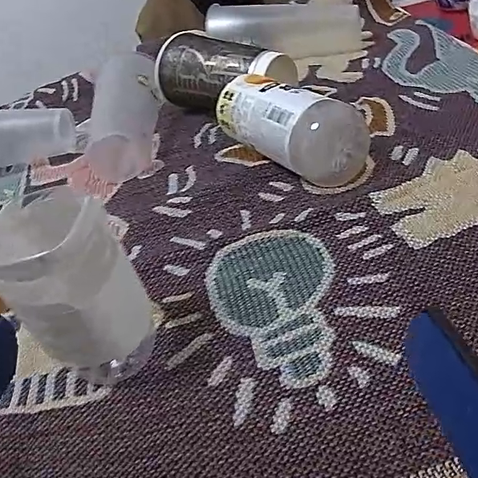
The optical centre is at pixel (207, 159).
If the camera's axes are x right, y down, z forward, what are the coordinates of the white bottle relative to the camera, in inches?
2.8, -1.0, 13.4
